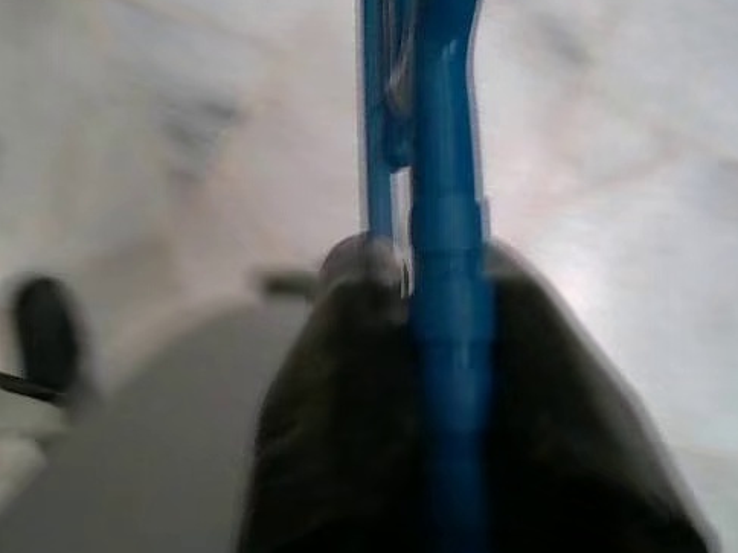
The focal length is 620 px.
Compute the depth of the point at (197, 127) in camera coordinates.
Depth: 0.575m.
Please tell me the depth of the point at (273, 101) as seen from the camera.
The camera is 0.572m from the point at (273, 101).
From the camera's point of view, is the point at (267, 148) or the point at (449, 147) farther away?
The point at (267, 148) is the farther one.
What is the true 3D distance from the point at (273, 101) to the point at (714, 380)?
I get 0.478m.
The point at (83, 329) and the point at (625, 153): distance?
Around 0.536m.
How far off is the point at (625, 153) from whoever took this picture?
It's 0.590m away.
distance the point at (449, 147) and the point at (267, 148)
About 0.527m, straight-line.
